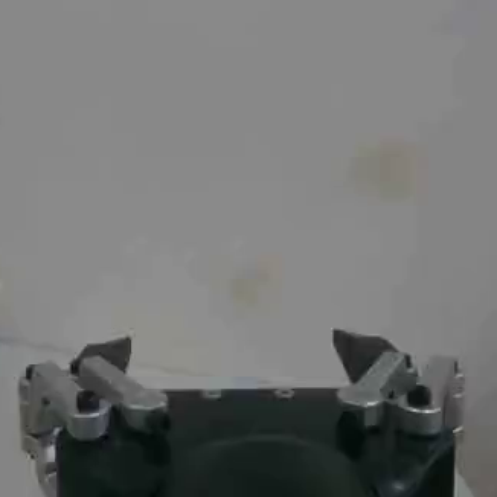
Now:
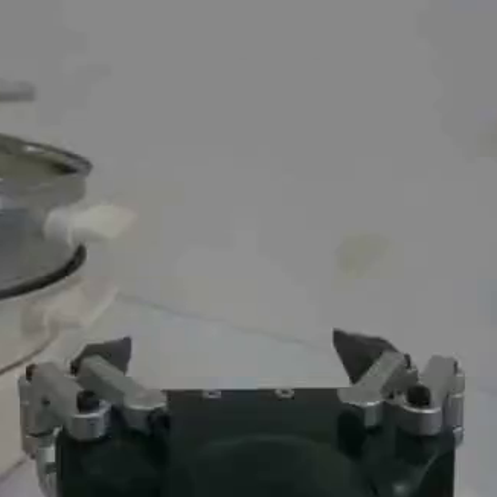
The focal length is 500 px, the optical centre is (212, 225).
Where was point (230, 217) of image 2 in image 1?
[125, 258]
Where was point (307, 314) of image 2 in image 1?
[204, 345]
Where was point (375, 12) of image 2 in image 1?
[243, 62]
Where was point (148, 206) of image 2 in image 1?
[44, 252]
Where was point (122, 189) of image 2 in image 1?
[18, 237]
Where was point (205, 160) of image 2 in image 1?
[96, 205]
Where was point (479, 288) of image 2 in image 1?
[356, 309]
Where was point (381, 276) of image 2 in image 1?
[269, 304]
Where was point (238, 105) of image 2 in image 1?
[124, 152]
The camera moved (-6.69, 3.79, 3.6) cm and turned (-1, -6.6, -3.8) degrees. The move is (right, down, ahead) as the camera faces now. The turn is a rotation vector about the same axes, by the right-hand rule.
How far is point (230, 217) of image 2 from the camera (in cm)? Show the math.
In image 1: (125, 258)
Lens distortion: small
Corrected for the turn = (125, 258) rotated by (1, 6.6, 3.8) degrees = (182, 245)
Disparity in x = 182 - 230 = -48 px
Pixels from centre = 182 - 212 = -30 px
Depth = (focal length × move right - pixels from centre × move ahead) / disparity = (500 × (-6.69) - (-30) × 3.6) / (-48) = (-3345 - (-108)) / (-48) = -3237 / (-48) = 67.4 cm
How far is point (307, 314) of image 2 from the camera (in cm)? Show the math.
In image 1: (204, 345)
Lens distortion: small
Corrected for the turn = (204, 345) rotated by (1, 6.6, 3.8) degrees = (254, 337)
Disparity in x = 254 - 307 = -53 px
Pixels from centre = 254 - 212 = 42 px
Depth = (focal length × move right - pixels from centre × move ahead) / disparity = (500 × (-6.69) - 42 × 3.6) / (-53) = (-3345 - 151.2) / (-53) = -3496.2 / (-53) = 66.0 cm
